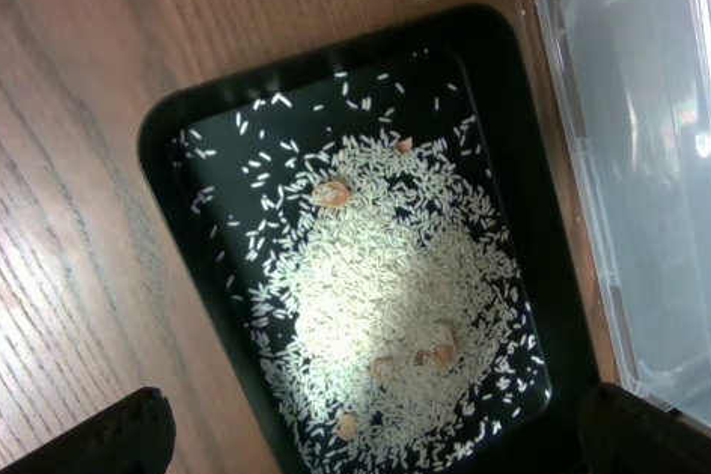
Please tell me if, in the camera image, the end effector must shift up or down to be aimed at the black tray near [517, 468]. down
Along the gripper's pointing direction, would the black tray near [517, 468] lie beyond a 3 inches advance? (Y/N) Y
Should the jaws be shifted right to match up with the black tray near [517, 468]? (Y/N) Y
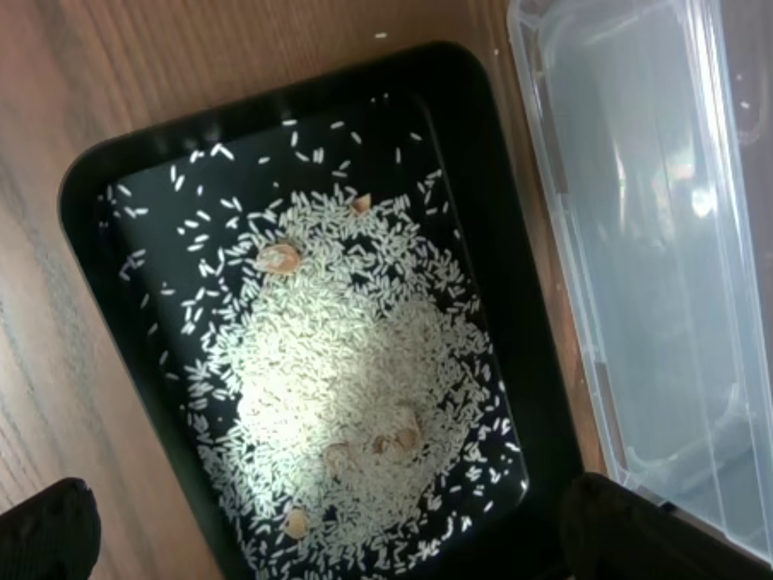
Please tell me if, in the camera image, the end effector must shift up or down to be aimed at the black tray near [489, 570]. down
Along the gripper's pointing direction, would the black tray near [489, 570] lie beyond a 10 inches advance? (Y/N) N
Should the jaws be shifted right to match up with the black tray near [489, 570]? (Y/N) Y
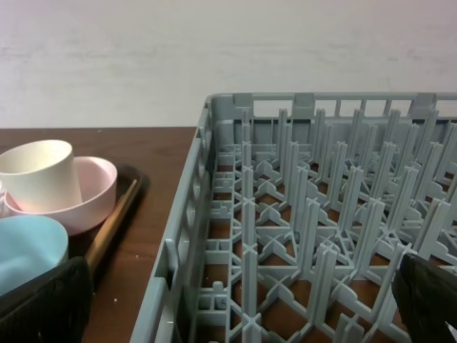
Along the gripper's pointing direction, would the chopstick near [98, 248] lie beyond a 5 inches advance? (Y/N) Y
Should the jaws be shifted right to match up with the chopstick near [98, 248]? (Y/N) N
